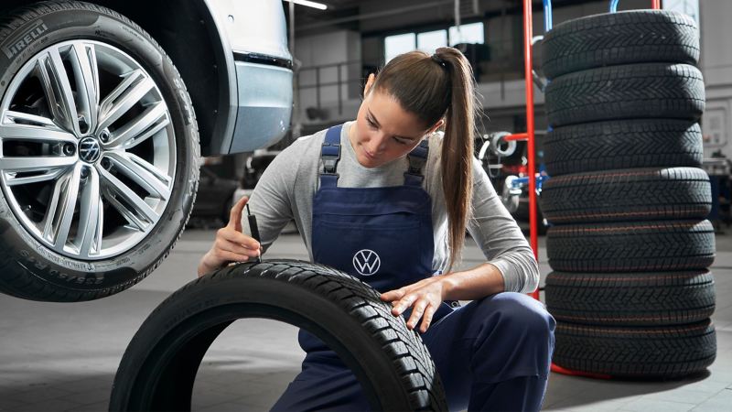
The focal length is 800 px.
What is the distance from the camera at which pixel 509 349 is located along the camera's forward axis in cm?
142

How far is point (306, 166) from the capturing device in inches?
62.2

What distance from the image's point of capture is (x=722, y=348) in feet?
10.3

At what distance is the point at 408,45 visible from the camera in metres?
15.8

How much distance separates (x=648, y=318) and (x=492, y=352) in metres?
1.41

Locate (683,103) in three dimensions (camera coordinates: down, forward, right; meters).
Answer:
(-0.34, 2.66, 1.06)

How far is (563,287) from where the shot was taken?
109 inches

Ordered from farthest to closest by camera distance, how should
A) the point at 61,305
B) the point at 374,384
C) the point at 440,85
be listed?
1. the point at 61,305
2. the point at 440,85
3. the point at 374,384

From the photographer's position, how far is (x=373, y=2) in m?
15.9

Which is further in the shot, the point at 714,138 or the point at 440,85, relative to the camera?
the point at 714,138

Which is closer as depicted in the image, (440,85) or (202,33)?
(440,85)

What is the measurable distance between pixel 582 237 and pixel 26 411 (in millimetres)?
1819

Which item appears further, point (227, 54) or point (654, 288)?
point (654, 288)

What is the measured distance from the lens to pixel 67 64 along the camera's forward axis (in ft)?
6.37

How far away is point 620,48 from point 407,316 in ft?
5.06

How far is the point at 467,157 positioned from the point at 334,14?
15489 mm

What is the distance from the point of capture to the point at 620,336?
8.77 ft

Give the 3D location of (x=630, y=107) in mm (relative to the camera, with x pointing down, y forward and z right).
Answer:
(-324, 2639, 872)

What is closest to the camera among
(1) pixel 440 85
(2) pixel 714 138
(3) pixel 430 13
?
(1) pixel 440 85

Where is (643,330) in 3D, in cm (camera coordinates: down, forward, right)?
(41, 266, 92)

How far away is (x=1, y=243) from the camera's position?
1670 mm

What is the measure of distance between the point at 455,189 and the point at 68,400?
1.58m

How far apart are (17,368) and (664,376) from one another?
7.44ft
